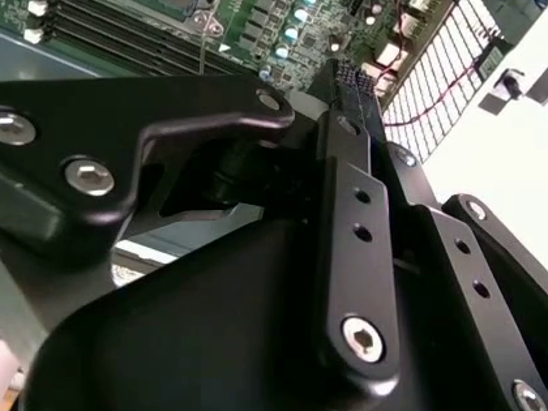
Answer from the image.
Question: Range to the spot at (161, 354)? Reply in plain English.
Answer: The camera is separated from the spot at (161, 354) by 0.064 meters.

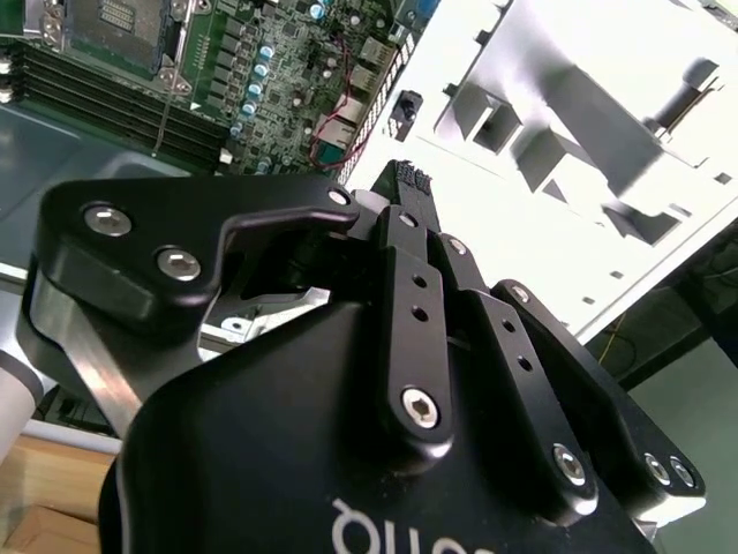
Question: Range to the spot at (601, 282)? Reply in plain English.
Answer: The camera is separated from the spot at (601, 282) by 0.461 meters.

